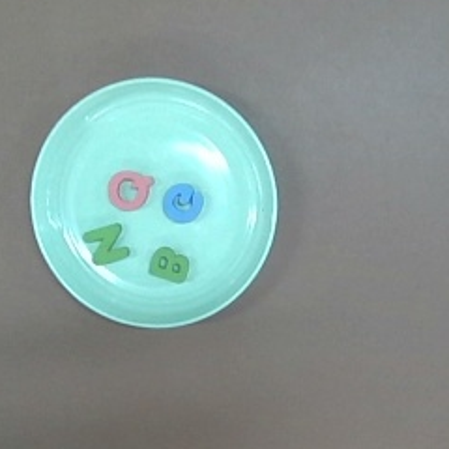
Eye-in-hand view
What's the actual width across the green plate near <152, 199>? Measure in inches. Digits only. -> 7.7
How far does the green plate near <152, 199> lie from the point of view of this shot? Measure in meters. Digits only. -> 0.602
